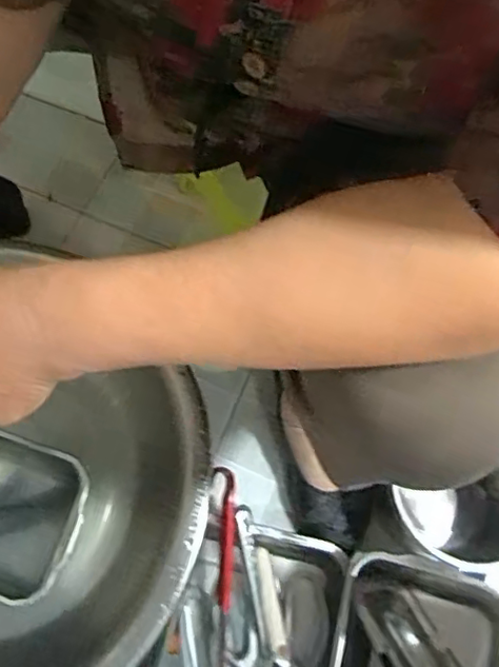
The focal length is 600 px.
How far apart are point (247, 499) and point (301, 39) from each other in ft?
1.843

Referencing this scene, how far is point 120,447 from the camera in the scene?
2.232 feet

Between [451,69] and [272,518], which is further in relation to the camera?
[272,518]

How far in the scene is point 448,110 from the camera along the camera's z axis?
9.73 inches

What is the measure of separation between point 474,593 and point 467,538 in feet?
0.359

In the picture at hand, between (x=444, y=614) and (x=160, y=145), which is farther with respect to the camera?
(x=444, y=614)

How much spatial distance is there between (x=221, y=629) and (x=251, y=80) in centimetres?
54.7

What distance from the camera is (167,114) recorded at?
1.444 ft

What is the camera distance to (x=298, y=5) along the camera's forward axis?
0.751ft

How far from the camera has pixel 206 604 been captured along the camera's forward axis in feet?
2.105

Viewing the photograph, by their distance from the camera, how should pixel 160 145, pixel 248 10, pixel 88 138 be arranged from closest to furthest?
pixel 248 10
pixel 160 145
pixel 88 138

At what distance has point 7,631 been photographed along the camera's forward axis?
1.994 feet

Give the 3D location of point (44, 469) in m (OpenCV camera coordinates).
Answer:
(-0.232, 0.152, 0.667)

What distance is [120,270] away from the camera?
258 mm

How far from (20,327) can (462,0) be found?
211mm

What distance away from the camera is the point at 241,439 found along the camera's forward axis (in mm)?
733

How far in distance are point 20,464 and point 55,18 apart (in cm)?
47.1

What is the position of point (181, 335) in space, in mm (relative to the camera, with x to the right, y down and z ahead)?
(-30, 0, 253)

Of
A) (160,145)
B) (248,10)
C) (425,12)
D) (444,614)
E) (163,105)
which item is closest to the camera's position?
(425,12)

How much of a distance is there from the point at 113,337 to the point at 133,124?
0.285m

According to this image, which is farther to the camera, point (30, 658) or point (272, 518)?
point (272, 518)

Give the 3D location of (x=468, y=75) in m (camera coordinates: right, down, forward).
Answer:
(0.079, -0.095, 0.226)

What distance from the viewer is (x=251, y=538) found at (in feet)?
2.127
